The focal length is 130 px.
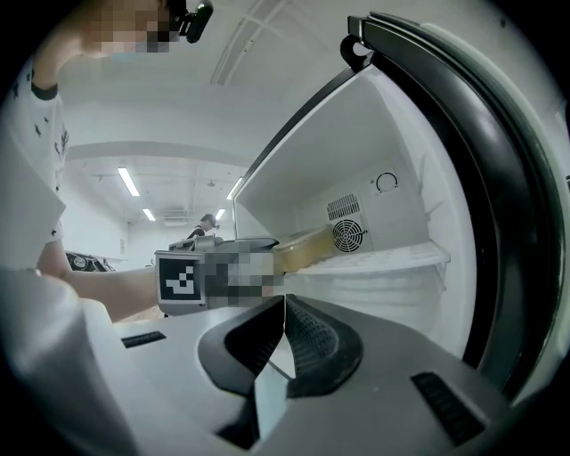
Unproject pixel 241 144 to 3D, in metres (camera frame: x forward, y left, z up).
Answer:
(1.400, 0.531, 0.993)

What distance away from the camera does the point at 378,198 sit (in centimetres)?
25.4

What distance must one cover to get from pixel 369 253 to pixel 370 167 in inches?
7.12

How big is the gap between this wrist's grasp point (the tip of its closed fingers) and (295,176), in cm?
22.5

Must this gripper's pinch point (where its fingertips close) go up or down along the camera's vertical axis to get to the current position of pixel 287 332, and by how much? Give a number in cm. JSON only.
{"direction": "down", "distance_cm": 3.3}

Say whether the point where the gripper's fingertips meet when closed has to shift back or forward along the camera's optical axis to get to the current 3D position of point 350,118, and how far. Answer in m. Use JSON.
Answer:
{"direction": "forward", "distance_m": 0.029}

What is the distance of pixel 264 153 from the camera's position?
21.9 centimetres

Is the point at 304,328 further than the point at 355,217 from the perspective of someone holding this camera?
No

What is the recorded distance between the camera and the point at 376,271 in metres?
0.124

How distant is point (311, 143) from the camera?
18.1 centimetres

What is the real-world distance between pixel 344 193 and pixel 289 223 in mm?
190

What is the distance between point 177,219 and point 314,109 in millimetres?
5765

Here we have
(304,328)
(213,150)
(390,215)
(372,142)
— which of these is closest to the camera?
(304,328)

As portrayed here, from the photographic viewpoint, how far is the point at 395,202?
225 mm

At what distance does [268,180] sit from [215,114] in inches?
69.66

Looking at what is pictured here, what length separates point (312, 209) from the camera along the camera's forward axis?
398 millimetres

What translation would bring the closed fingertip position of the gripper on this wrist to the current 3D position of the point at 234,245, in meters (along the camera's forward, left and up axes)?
(0.091, 0.073, 0.028)

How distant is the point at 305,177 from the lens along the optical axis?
27.2 cm

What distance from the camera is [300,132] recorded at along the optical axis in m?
0.161

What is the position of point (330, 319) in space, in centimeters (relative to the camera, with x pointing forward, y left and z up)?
(6.7, -2.5, -5.2)

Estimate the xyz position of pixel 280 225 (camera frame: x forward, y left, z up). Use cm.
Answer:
(40.8, 1.8, 0.9)

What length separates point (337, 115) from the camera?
0.133 metres

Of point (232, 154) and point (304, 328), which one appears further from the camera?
point (232, 154)

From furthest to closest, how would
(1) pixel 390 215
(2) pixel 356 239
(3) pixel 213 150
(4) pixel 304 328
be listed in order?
(3) pixel 213 150, (2) pixel 356 239, (1) pixel 390 215, (4) pixel 304 328

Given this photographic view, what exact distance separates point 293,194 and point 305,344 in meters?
0.314

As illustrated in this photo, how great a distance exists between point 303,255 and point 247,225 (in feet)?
0.610

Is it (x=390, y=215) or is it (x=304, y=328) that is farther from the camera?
(x=390, y=215)
